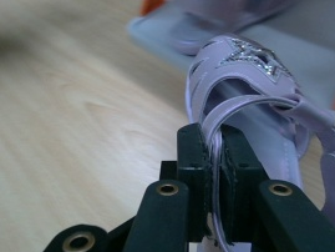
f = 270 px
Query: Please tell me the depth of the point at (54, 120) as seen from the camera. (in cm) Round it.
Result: Roughly 26 cm
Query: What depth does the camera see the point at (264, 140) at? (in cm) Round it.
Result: Roughly 13 cm
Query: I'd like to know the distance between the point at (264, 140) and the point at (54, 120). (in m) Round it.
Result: Roughly 0.20 m
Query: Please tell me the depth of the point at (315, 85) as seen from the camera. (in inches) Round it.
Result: Roughly 9 in
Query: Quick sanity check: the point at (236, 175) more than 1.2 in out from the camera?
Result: Yes
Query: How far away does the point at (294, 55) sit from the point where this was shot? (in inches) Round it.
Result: Roughly 10 in
